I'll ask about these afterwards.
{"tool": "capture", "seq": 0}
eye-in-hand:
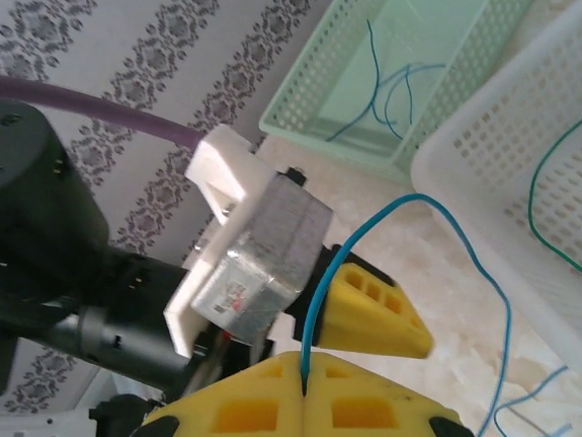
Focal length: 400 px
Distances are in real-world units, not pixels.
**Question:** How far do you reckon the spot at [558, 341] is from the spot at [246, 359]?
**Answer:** 7.3 inches

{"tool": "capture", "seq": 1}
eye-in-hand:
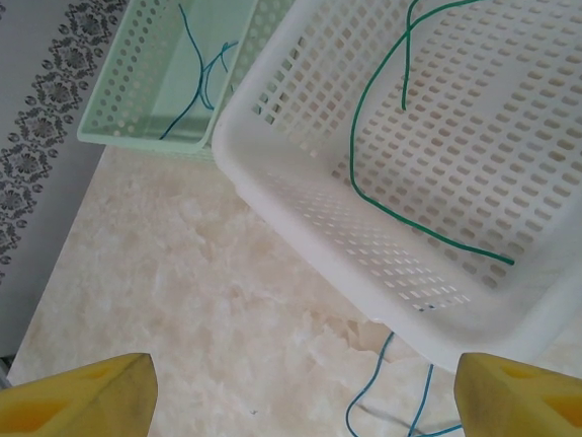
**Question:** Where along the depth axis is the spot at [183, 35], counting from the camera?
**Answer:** 23.2 inches

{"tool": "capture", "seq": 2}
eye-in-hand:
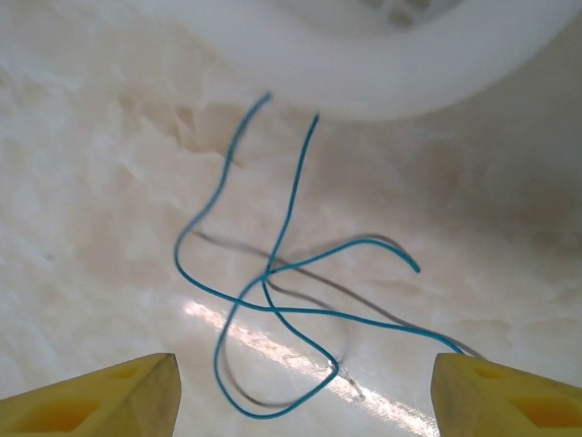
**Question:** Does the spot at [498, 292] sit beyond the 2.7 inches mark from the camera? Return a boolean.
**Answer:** True

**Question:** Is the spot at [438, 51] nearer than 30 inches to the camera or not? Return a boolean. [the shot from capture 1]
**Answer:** True

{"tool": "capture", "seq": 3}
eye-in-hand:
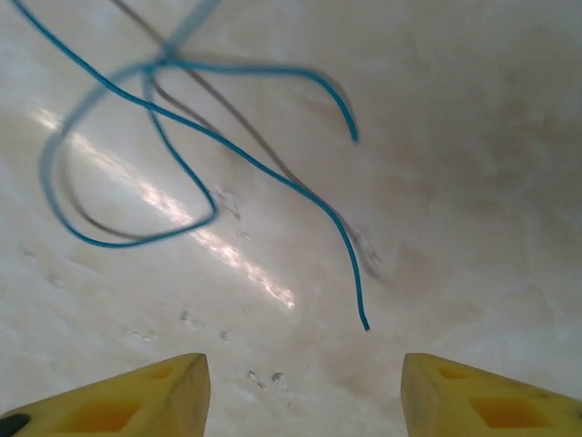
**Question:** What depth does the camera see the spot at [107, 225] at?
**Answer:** 6.0 inches

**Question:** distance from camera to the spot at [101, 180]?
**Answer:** 5.8 inches

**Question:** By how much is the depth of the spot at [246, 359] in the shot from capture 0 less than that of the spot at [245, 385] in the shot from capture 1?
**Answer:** 7.6 inches

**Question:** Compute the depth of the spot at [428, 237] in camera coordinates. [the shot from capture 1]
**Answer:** 11.7 inches

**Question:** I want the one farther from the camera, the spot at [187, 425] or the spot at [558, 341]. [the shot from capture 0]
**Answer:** The spot at [558, 341]

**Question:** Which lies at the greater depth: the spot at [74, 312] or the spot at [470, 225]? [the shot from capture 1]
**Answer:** The spot at [74, 312]

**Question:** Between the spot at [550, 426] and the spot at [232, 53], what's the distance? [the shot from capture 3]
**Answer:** 4.9 inches

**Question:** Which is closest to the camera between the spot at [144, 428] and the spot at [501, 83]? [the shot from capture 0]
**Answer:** The spot at [144, 428]

